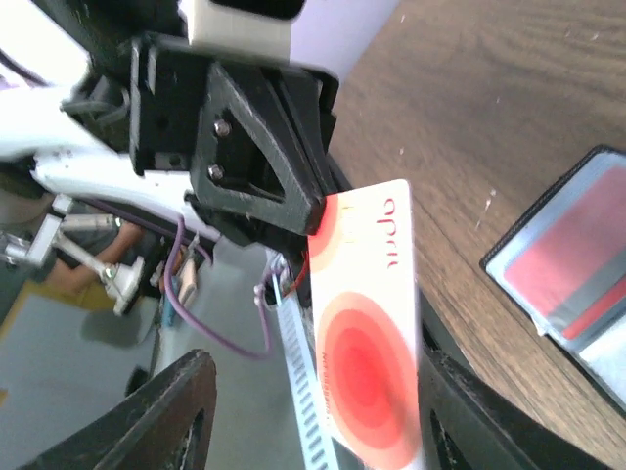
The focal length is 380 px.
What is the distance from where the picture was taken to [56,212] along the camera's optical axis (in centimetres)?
79.9

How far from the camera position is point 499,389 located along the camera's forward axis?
22.3 cm

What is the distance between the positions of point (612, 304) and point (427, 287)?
12.8 cm

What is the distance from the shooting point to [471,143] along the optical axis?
326 millimetres

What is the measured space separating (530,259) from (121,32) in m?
0.265

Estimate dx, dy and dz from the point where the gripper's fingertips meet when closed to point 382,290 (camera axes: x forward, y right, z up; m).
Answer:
(0.015, 0.019, 0.019)

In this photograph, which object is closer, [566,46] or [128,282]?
[566,46]

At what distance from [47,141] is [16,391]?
1940mm

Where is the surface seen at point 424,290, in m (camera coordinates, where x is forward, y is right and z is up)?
(0.302, 0.090, -0.044)

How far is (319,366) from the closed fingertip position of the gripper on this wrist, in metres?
0.050

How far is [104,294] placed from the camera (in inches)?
57.72

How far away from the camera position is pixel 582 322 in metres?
0.192

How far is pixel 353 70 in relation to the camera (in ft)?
1.990

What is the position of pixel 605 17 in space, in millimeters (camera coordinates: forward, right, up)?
(270, 210, 155)

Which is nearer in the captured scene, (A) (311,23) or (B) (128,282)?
(A) (311,23)

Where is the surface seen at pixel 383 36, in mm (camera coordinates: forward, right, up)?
(566, 109, 296)

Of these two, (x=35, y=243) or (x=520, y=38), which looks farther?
(x=35, y=243)

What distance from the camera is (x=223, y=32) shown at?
0.528 ft

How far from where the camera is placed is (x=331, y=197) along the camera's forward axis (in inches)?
5.09

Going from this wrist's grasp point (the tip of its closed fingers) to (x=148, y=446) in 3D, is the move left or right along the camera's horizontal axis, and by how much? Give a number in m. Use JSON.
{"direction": "left", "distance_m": 0.029}

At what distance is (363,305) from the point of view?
0.118 m

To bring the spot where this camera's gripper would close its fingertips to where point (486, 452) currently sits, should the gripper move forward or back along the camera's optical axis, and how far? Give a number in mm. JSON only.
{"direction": "back", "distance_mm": 30}

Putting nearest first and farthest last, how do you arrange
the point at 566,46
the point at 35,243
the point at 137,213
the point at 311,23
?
the point at 566,46 < the point at 311,23 < the point at 137,213 < the point at 35,243

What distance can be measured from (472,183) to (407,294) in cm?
23.6

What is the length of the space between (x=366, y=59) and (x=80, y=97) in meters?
0.438

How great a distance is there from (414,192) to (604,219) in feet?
0.572

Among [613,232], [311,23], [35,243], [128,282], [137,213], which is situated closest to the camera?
[613,232]
